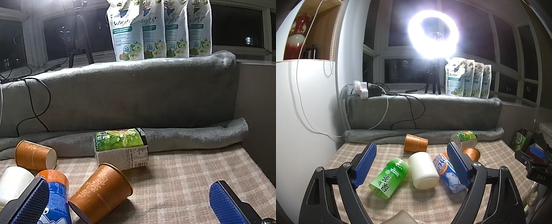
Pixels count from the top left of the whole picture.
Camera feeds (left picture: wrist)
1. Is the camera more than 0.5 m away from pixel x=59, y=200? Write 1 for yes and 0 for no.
0
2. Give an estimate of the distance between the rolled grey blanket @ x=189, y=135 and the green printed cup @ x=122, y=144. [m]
0.157
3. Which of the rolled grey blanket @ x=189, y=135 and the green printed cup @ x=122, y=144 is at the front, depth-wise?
green printed cup
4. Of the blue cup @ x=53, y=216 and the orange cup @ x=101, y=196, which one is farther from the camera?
orange cup
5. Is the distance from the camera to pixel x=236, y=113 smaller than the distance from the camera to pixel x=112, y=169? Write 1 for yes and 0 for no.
0
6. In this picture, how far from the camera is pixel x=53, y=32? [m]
1.132
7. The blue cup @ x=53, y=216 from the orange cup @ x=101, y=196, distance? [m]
0.076
